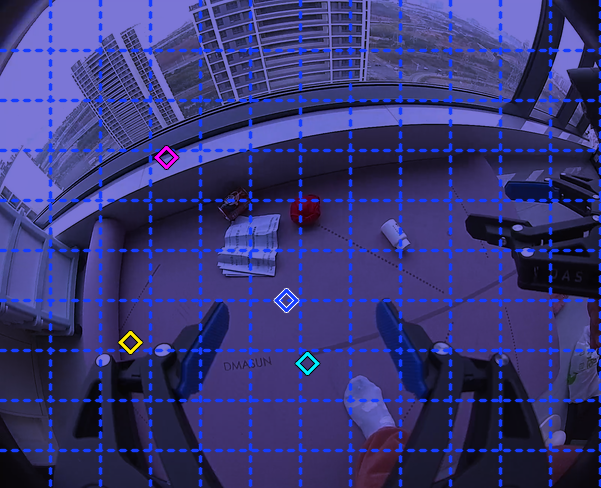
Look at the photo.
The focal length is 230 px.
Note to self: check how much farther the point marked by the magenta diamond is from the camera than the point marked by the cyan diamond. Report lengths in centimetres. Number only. 9.2
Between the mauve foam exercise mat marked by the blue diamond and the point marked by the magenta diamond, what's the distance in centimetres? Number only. 55.6
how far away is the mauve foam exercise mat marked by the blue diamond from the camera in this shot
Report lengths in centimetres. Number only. 55.7
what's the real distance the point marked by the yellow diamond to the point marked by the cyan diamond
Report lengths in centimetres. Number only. 55.8
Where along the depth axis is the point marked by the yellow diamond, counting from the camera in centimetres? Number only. 52.4
